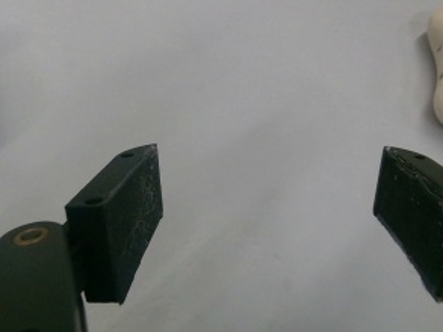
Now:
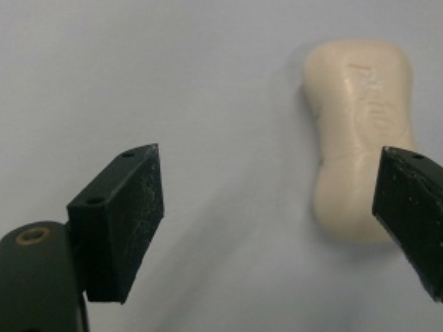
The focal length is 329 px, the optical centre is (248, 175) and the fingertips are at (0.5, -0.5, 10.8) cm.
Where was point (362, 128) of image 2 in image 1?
out of view
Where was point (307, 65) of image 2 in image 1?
[436, 15]
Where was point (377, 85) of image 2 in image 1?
out of view
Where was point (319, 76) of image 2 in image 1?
out of view
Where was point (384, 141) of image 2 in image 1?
out of view
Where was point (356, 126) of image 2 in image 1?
out of view
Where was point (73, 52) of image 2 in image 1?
out of view
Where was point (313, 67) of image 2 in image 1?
[442, 15]
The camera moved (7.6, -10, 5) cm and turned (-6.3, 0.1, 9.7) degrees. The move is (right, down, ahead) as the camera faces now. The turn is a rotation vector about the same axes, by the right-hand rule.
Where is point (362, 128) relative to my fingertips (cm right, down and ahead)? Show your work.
In image 1: out of view, so can't triangulate
Estimated depth ≈ 13.8 cm
Right of the camera = (x - centre x) * depth / focal length = (362 - 248) * 13.8 / 329 = 4.8 cm
Down from the camera = (y - centre y) * depth / focal length = (128 - 175) * 13.8 / 329 = -2.0 cm
From the fingertips = (right, down, depth) - fingertips = (4.8, -2.0, 13.8) - (0.5, -0.5, 10.8) = (4.3, -1.5, 3.0) cm
Between the fingers? no
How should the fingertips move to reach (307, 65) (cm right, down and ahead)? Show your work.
In image 1: (436, 15)
Lens distortion: small
Corrected for the turn = (436, 15) rotated by (6.3, -0.1, -9.7) degrees = (413, -64)
Disparity in y = -64 - 65 = -129 px
Pixels from centre = -64 - 175 = -239 px
Depth = (focal length * move down - pixels from centre * move ahead) / disparity = (329 * (-10) - (-239) * 5) / (-129) = (-3290 - (-1195)) / (-129) = -2095 / (-129) = 16.2 cm
Right of the camera = (x - centre x) * depth / focal length = (307 - 248) * 16.2 / 329 = 2.9 cm
Down from the camera = (y - centre y) * depth / focal length = (65 - 175) * 16.2 / 329 = -5.4 cm
From the fingertips = (right, down, depth) - fingertips = (2.9, -5.4, 16.2) - (0.5, -0.5, 10.8) = (2.4, -4.9, 5.4) cm
Between the fingers? no
